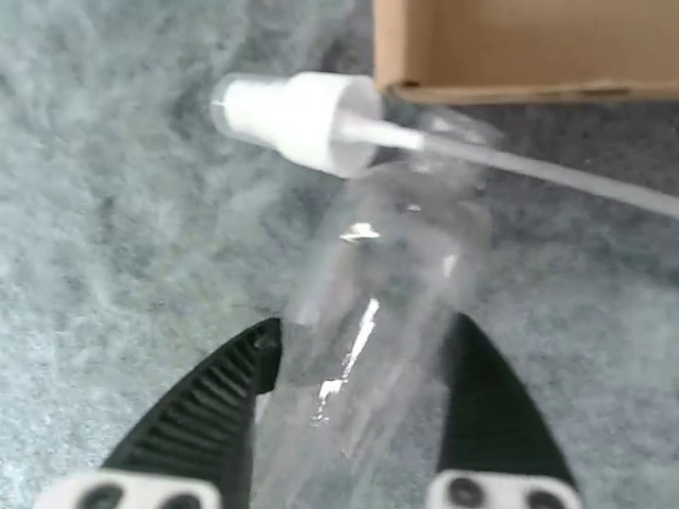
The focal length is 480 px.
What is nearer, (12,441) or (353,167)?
(353,167)

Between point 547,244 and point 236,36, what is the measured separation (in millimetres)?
110

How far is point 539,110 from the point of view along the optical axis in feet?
0.425

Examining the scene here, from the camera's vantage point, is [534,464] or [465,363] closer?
[534,464]

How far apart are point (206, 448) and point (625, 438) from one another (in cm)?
12.4

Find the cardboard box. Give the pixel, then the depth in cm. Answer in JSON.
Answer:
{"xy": [510, 47], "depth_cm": 13.1}

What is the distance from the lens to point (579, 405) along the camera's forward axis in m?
0.145

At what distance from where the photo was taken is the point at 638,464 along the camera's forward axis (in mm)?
144

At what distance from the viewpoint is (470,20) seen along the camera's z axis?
0.129m

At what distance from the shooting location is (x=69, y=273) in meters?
0.177

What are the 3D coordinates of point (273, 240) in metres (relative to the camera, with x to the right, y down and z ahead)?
(-0.025, -0.005, 0.156)

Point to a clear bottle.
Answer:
(371, 286)

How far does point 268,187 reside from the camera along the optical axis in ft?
0.498

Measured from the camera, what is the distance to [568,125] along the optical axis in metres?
0.129

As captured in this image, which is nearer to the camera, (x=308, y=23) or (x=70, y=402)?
(x=308, y=23)

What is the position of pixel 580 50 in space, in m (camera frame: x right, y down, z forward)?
(0.061, -0.054, 0.127)

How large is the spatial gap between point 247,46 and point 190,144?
3.6 cm

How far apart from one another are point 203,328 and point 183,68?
86 millimetres

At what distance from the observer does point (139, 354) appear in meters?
0.180
